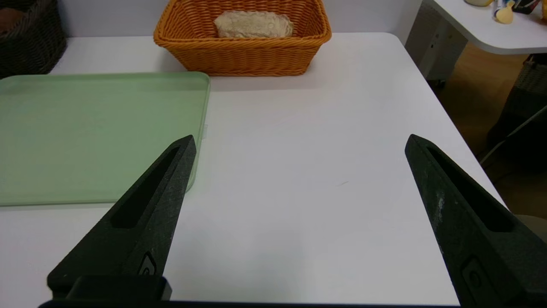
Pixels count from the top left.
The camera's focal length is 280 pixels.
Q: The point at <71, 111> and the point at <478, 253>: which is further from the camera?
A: The point at <71, 111>.
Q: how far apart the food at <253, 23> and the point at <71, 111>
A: 357 millimeters.
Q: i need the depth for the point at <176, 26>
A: 525 millimeters.
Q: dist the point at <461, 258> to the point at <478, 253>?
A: 9 millimeters.
